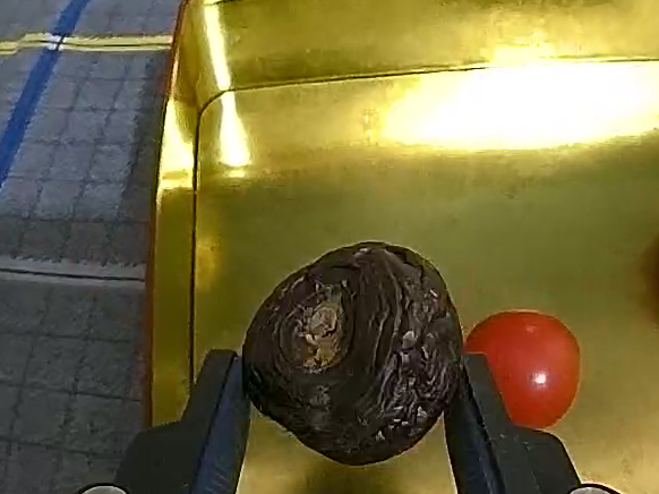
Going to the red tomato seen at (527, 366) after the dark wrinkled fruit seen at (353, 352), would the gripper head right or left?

right

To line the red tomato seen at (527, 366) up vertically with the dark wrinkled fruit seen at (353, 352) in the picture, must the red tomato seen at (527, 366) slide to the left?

yes

